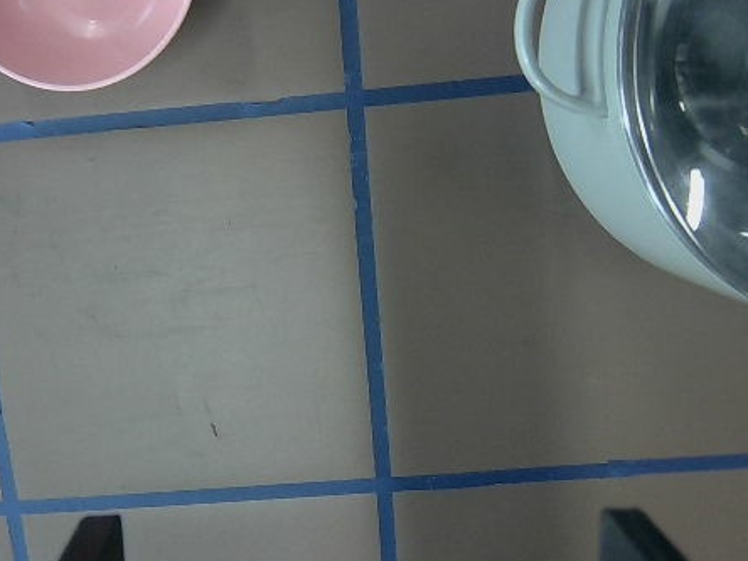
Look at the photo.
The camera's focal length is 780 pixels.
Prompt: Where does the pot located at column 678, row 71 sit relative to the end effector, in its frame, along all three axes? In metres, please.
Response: right 0.181 m, up 0.123 m and forward 0.246 m

